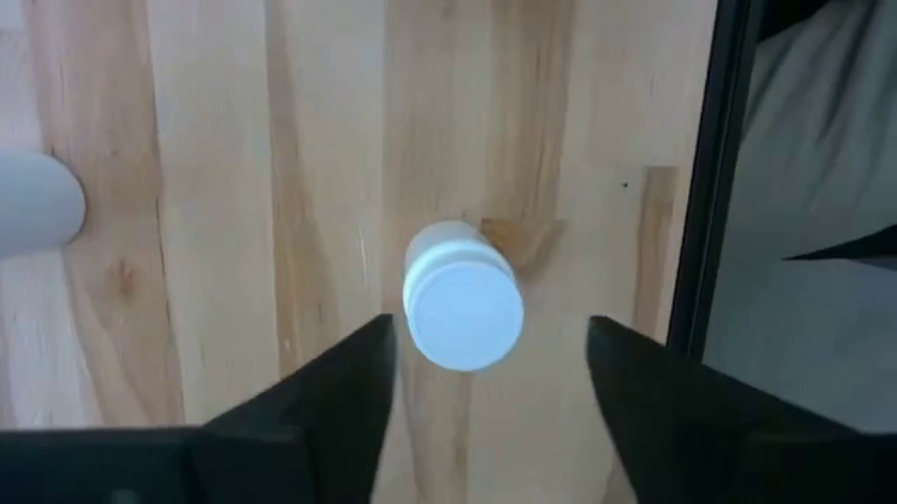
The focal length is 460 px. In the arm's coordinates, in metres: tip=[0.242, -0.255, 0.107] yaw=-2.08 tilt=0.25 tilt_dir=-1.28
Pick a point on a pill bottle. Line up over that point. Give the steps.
Pill bottle: pixel (463, 297)
Going straight down, the gripper lands at: (471, 305)
Offset right in the image ≈ -0.002 m
Offset up in the image ≈ 0.002 m
Image right, in the arm's axes = (cos(yaw), sin(yaw)) = (cos(-2.08), sin(-2.08)) = (-0.487, -0.873)
Image up, in the arm's axes = (-sin(yaw), cos(yaw)) = (0.873, -0.487)
Move = offset right × image right + offset up × image up = -0.002 × (-0.487, -0.873) + 0.002 × (0.873, -0.487) = (0.003, 0.001) m
New position = tip + move = (0.242, -0.255) + (0.003, 0.001) = (0.245, -0.254) m
Length of the move = √(0.003² + 0.001²) = 0.003 m
Already lined up (within 0.02 m)? 0.003 < 0.02, so yes
